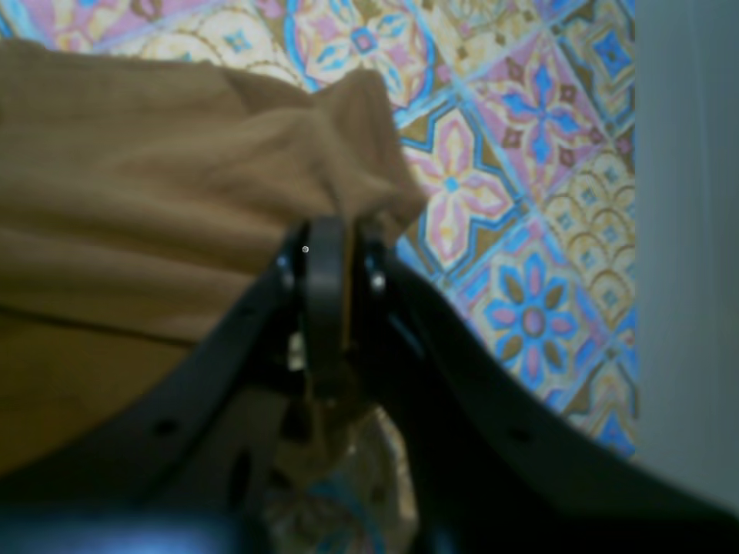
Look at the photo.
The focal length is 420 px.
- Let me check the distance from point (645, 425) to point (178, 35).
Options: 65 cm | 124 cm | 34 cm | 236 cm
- 34 cm
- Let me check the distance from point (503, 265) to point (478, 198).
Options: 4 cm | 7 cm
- 4 cm
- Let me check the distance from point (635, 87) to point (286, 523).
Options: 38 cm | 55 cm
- 38 cm
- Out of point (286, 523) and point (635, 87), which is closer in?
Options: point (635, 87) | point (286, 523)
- point (286, 523)
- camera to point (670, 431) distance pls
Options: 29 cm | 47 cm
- 29 cm
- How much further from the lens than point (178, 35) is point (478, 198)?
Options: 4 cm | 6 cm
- 6 cm
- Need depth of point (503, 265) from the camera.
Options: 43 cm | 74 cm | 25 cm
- 25 cm
